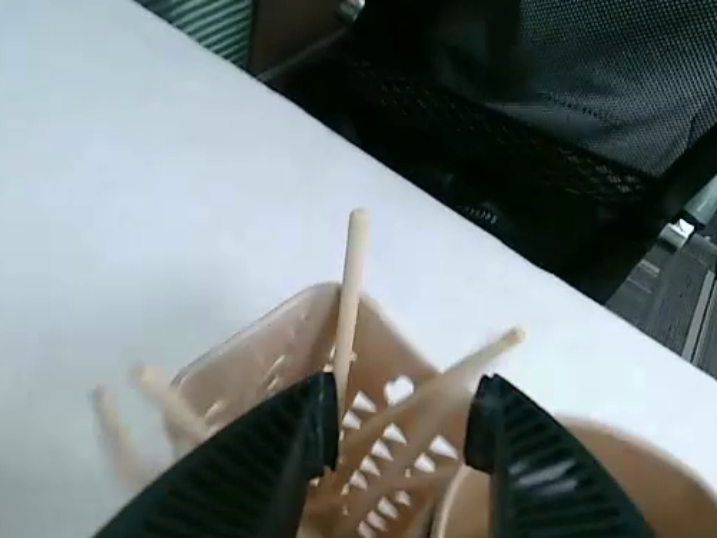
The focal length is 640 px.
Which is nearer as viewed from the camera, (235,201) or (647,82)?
(235,201)

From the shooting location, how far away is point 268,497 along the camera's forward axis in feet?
0.314

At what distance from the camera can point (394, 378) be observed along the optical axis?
21.7cm

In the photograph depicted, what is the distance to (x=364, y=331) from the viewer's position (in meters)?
0.212

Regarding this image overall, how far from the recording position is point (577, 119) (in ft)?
2.290

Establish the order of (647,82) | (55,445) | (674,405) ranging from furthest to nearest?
1. (647,82)
2. (674,405)
3. (55,445)

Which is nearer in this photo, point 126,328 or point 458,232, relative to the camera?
point 126,328

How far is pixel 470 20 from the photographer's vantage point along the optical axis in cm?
73.1

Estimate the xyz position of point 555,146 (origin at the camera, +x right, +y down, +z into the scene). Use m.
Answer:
(0.223, -0.138, 0.728)

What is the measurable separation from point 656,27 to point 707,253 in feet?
4.105

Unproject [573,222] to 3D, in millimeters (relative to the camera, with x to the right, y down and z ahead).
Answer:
(257, -56, 768)

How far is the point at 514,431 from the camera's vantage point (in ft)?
0.359

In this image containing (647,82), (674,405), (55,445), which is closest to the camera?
(55,445)

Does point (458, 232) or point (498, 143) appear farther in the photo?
point (498, 143)

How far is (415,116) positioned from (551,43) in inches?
8.02

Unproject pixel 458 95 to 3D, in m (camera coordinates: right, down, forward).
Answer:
(0.119, -0.206, 0.774)

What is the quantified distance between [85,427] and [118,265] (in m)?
0.103

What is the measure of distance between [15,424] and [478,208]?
2.078 ft

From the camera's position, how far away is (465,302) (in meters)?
0.431

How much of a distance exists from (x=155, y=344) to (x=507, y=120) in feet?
1.742

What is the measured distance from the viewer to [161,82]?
50.0cm

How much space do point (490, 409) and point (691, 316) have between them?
1563mm

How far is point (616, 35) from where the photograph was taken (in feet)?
2.047
